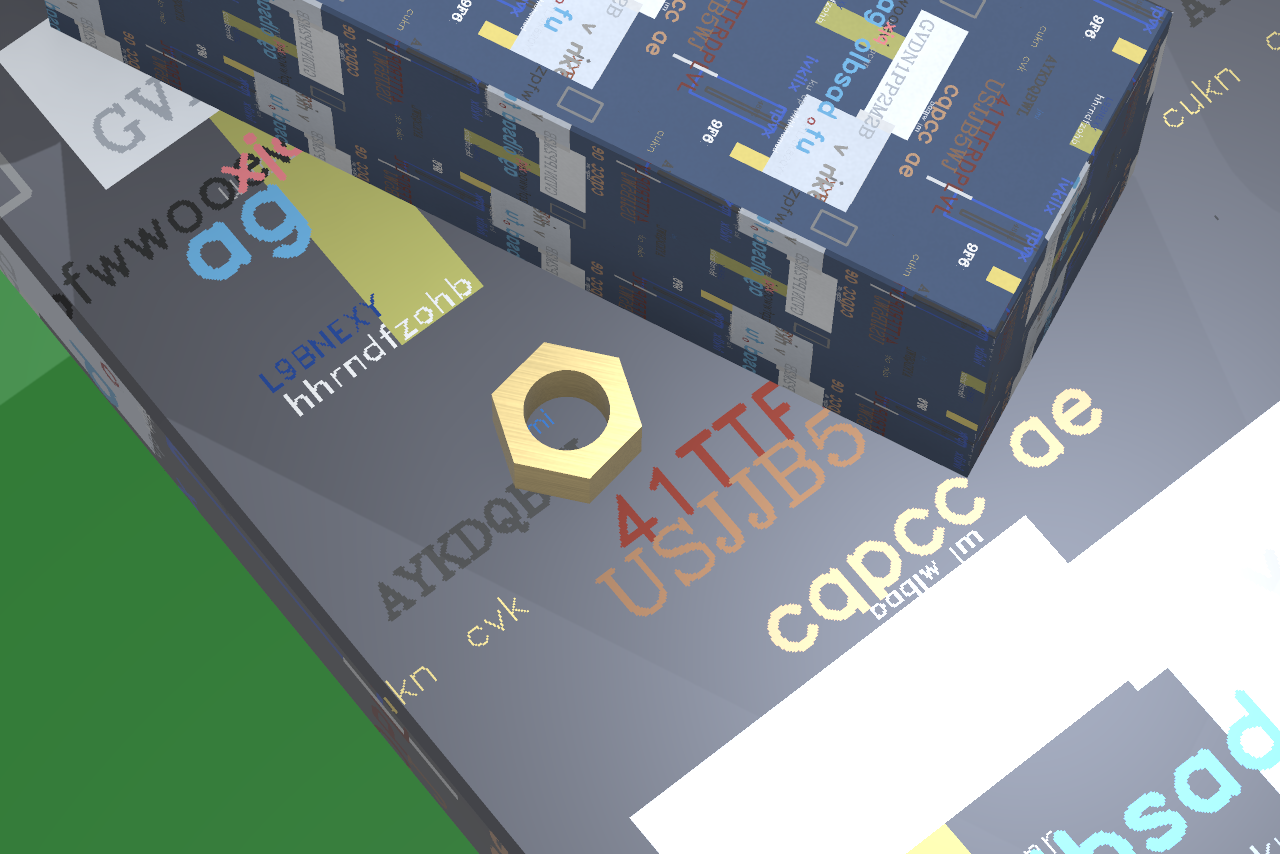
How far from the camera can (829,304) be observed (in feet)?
2.963

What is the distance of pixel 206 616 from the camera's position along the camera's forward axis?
1.713 meters

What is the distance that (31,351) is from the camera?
5.740ft

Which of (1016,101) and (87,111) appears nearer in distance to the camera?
(1016,101)

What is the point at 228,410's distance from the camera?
948 millimetres

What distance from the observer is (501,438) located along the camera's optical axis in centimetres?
94.0

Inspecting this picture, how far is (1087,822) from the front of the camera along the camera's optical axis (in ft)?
3.014

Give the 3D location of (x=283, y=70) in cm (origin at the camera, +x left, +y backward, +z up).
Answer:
(6.8, -93.6, 6.8)

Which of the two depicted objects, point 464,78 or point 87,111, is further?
point 87,111

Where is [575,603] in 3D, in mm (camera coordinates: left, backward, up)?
(12, -934, -34)

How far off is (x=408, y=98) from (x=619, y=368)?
2.65 inches

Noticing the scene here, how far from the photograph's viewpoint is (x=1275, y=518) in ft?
3.090

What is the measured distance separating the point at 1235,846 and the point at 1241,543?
0.061 m

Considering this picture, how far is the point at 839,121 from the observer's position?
2.931ft

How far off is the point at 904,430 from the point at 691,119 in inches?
3.30

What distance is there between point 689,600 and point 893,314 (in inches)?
3.05

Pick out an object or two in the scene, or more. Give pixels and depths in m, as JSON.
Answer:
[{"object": "nut", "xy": [566, 380], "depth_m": 0.942}]
